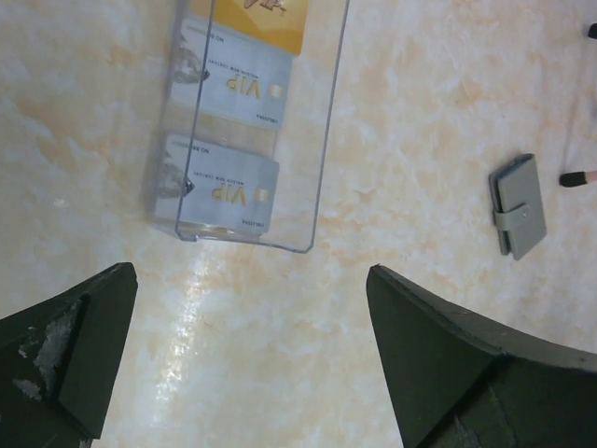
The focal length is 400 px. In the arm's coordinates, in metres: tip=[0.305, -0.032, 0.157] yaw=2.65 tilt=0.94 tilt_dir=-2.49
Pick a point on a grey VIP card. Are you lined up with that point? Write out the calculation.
Grey VIP card: pixel (245, 77)
Where the gripper would land if it went straight down: (145, 244)
Gap right in the picture ≈ 0.067 m
Gap up in the picture ≈ 0.116 m
Picture right, in the arm's axes = (cos(yaw), sin(yaw)) = (cos(2.65), sin(2.65)) = (-0.882, 0.472)
Picture up, in the arm's axes = (-sin(yaw), cos(yaw)) = (-0.472, -0.882)
Move = gap right × picture right + gap up × picture up = 0.067 × (-0.882, 0.472) + 0.116 × (-0.472, -0.882) = (-0.114, -0.071) m
Target = tip + move = (0.305, -0.032) + (-0.114, -0.071) = (0.191, -0.103) m
Distance to move = √((-0.114)² + (-0.071)²) = 0.134 m
Lined up (within 0.02 m)? 0.134 ≥ 0.02, so no
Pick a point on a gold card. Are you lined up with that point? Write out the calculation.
Gold card: pixel (270, 19)
Where the gripper would land if it went straight down: (145, 244)
Gap right in the picture ≈ 0.082 m
Gap up in the picture ≈ 0.158 m
Picture right, in the arm's axes = (cos(yaw), sin(yaw)) = (cos(2.65), sin(2.65)) = (-0.882, 0.472)
Picture up, in the arm's axes = (-sin(yaw), cos(yaw)) = (-0.472, -0.882)
Move = gap right × picture right + gap up × picture up = 0.082 × (-0.882, 0.472) + 0.158 × (-0.472, -0.882) = (-0.147, -0.101) m
Target = tip + move = (0.305, -0.032) + (-0.147, -0.101) = (0.158, -0.133) m
Distance to move = √((-0.147)² + (-0.101)²) = 0.178 m
Lined up (within 0.02 m)? 0.178 ≥ 0.02, so no
